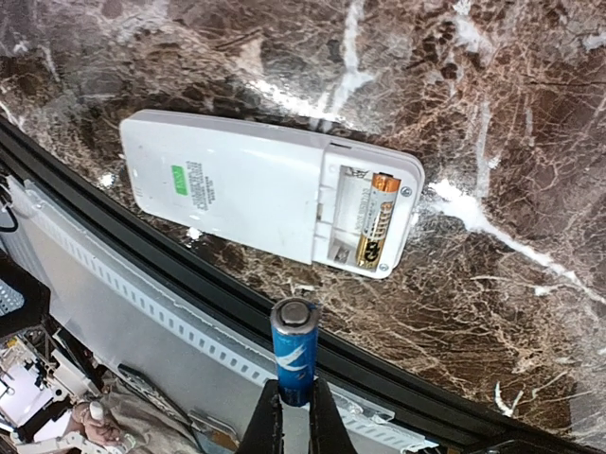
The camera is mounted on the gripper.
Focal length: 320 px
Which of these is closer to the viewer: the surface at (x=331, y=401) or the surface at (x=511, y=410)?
The surface at (x=331, y=401).
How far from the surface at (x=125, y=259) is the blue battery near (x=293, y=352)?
21.9 centimeters.
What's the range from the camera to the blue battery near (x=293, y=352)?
6.8 centimeters.
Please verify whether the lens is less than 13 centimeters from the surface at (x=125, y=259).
No.
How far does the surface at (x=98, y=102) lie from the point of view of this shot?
15.6 centimeters.
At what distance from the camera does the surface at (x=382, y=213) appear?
11.5 centimeters.
